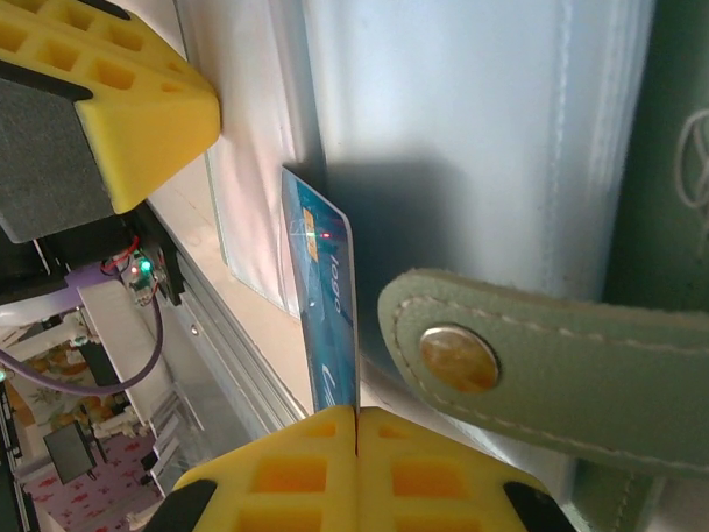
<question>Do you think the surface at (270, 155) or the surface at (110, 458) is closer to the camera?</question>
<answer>The surface at (270, 155).</answer>
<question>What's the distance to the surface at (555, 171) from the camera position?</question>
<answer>2.4 inches.</answer>
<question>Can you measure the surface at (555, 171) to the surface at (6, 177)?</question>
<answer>5.0 inches.</answer>
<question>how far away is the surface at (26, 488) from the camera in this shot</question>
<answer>127.8 inches.</answer>
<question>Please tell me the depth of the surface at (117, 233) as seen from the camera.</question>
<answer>14.8 inches.</answer>
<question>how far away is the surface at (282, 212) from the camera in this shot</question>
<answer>5.0 inches.</answer>
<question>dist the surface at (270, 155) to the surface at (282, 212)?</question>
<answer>0.6 inches.</answer>
